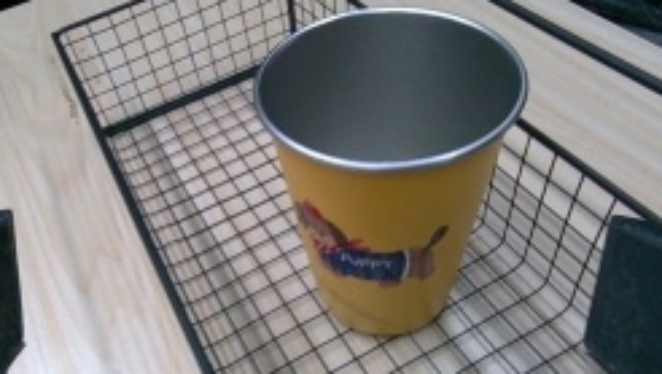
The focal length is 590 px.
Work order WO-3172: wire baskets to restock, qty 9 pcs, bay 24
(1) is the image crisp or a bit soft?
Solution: A bit soft and low-res
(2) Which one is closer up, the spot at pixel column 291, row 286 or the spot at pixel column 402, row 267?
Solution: The spot at pixel column 402, row 267.
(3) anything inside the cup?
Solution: No, looks empty
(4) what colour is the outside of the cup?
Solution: Yellow
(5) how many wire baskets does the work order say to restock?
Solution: 9 pcs
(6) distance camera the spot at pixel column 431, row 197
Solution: 179 mm.
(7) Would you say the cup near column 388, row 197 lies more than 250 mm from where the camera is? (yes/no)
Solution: No.
